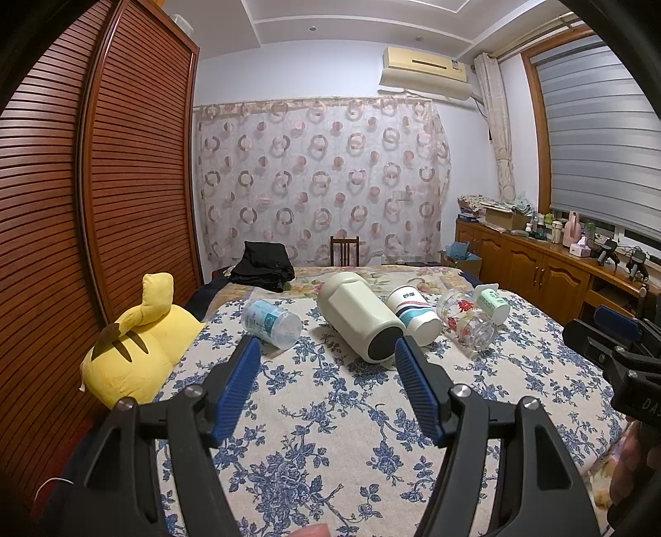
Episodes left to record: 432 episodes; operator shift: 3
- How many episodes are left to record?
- There are 432 episodes left to record.
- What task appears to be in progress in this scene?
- Picking up or sorting containers
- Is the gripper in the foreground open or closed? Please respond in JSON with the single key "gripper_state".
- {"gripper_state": "open"}
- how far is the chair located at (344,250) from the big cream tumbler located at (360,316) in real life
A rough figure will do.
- About 6 feet.
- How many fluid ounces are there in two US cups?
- 16 fluid ounces
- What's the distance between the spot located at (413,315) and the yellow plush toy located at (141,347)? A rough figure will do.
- About 2 feet.
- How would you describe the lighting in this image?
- Bright and fairly even
